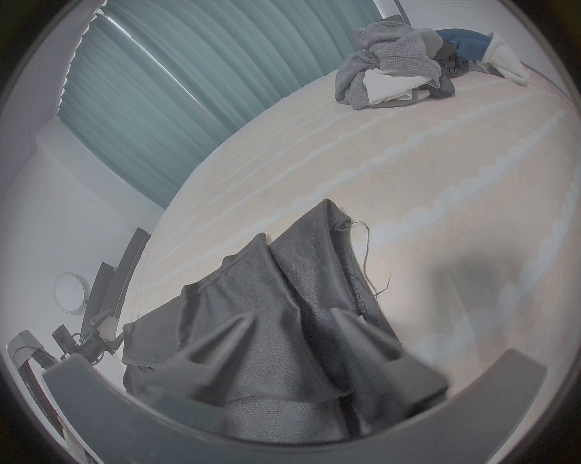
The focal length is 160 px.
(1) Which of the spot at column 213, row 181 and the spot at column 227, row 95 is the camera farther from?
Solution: spot at column 227, row 95
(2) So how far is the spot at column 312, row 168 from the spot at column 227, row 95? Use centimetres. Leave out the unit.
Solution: 146
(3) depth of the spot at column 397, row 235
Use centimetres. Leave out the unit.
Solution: 9
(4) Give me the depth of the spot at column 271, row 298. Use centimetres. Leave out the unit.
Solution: 12
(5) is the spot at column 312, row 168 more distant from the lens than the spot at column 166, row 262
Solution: No.
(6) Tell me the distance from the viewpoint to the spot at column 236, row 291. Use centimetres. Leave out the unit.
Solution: 14
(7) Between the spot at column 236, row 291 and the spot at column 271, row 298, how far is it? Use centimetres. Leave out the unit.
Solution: 5
